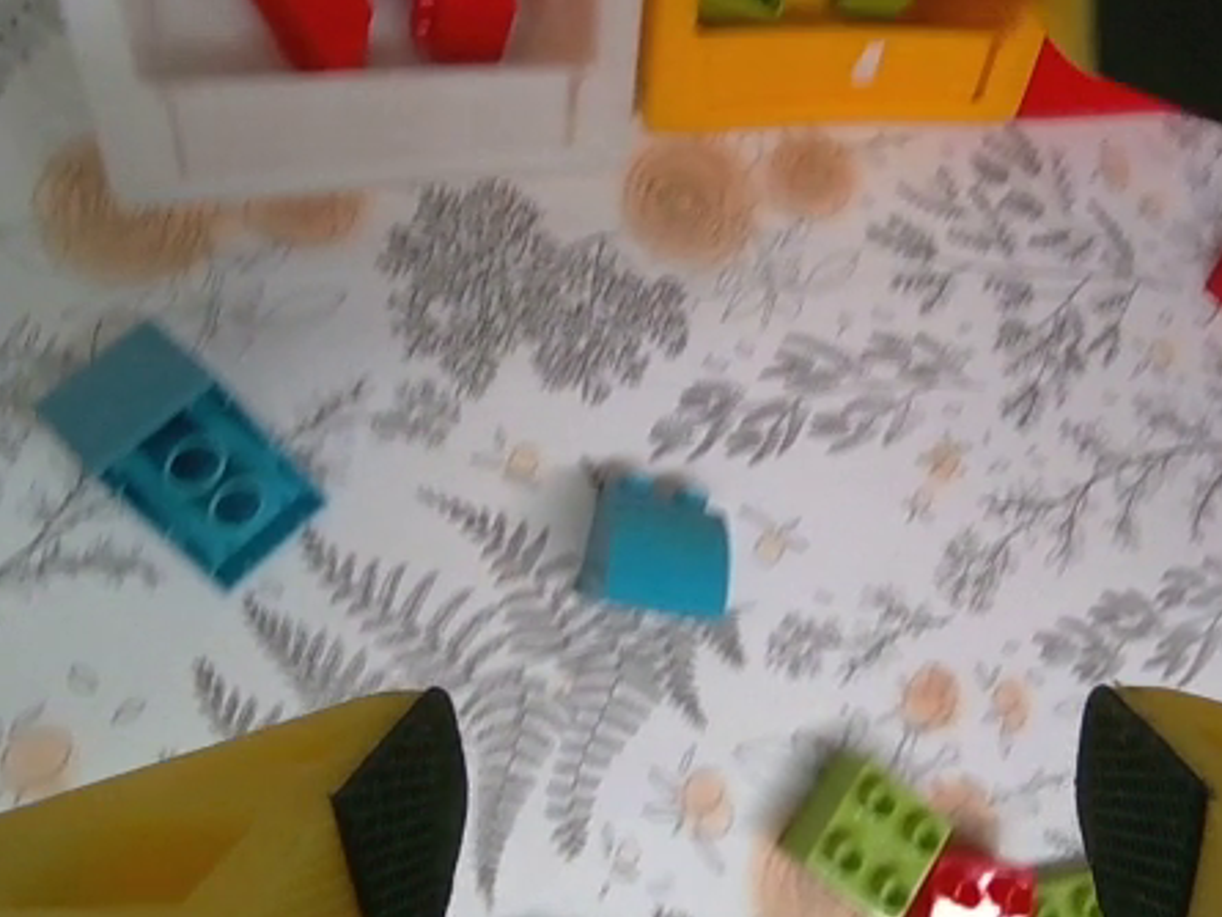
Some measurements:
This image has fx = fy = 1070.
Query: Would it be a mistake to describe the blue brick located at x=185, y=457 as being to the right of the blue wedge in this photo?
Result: Yes.
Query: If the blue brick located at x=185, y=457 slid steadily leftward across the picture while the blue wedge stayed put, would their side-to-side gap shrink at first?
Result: No.
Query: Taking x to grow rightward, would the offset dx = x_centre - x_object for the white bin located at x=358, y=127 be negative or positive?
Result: Positive.
